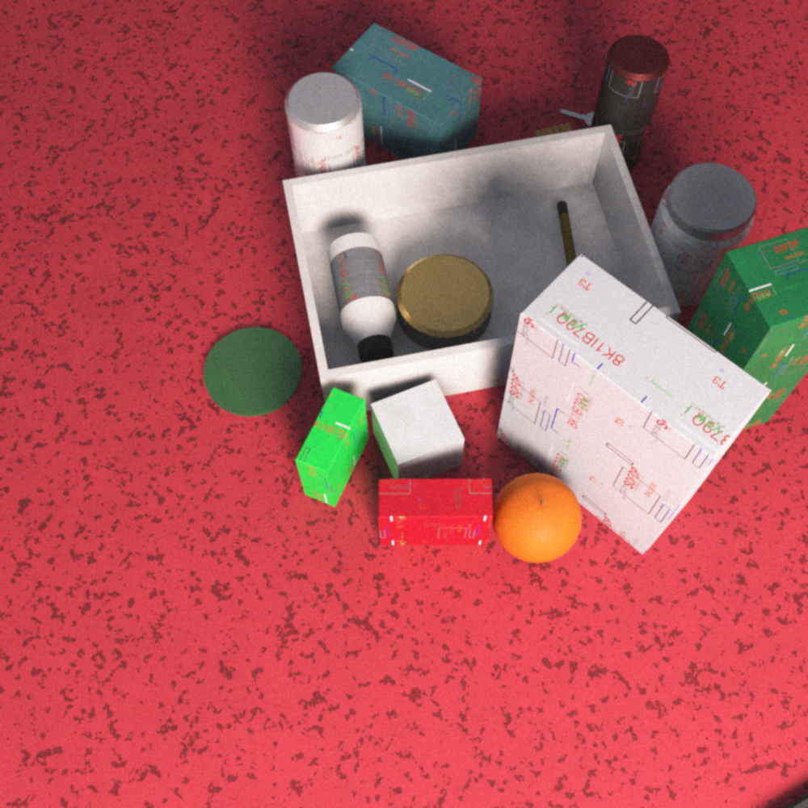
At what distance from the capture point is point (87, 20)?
1.06 meters

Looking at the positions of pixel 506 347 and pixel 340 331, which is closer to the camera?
pixel 506 347

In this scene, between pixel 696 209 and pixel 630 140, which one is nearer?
pixel 696 209

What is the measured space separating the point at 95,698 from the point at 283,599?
0.16 meters

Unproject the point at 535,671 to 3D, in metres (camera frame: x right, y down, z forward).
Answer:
(0.101, 0.207, 0.768)

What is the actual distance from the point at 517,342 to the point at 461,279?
19.2cm

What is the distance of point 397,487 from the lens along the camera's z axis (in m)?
0.76

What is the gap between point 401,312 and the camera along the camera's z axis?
86.5cm

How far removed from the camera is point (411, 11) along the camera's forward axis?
1061 mm

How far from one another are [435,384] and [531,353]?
13.4 centimetres

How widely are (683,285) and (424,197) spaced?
9.79 inches

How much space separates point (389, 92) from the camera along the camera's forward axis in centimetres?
91.4

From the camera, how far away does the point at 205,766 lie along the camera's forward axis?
2.431 ft

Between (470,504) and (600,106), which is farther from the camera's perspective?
(600,106)

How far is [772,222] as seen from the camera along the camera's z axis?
0.94 meters

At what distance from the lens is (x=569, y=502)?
30.10 inches

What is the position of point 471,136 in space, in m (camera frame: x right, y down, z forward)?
(0.066, -0.264, 0.981)
